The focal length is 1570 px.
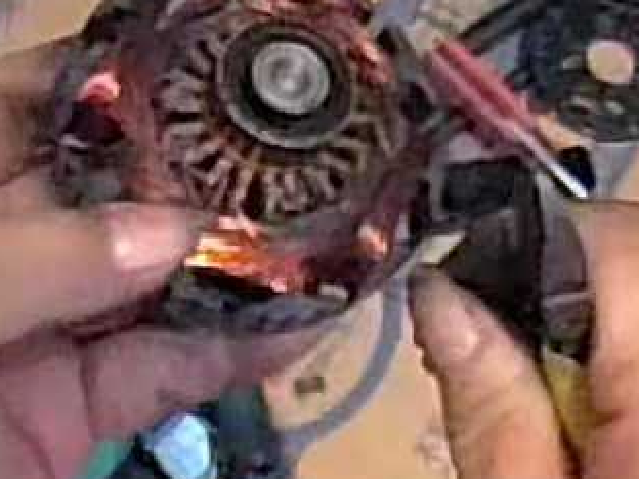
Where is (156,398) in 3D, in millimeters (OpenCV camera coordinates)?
(-33, 32, 318)

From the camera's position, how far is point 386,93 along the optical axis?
31.9cm

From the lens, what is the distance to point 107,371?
319mm

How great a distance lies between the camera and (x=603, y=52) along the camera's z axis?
0.879 meters

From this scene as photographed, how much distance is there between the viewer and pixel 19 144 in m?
0.324

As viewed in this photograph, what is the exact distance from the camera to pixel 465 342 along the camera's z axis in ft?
0.951

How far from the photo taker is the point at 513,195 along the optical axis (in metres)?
0.831

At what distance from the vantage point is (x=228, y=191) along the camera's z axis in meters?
0.301

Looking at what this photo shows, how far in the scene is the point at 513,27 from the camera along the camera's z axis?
87.7cm

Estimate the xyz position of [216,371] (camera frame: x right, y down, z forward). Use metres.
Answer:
(-0.021, 0.027, 0.317)

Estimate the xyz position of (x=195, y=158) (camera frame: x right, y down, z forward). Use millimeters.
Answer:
(-24, -16, 301)

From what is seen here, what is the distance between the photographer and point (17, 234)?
276 mm
